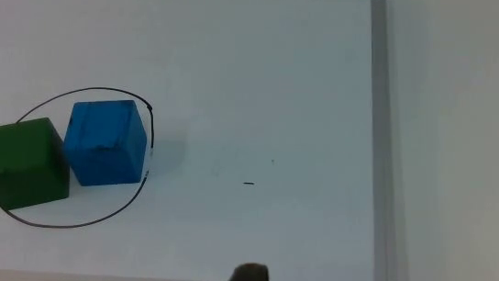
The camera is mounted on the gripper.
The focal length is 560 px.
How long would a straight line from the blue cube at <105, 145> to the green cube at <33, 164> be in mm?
about 54 mm
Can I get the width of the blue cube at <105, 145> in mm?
about 70 mm
